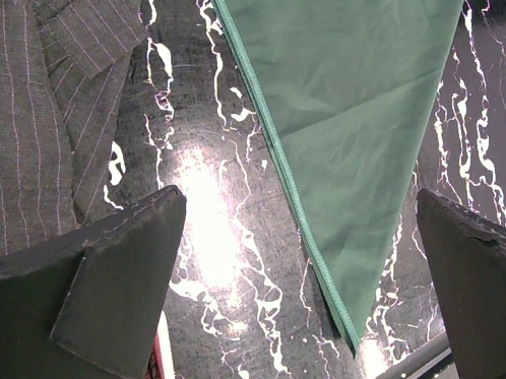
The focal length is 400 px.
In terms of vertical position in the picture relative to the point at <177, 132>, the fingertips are further down.
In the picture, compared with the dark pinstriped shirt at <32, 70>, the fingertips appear lower.
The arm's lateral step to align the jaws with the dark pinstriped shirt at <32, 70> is 6.6 in to the left.
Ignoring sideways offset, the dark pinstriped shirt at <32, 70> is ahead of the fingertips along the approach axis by 4.2 in.
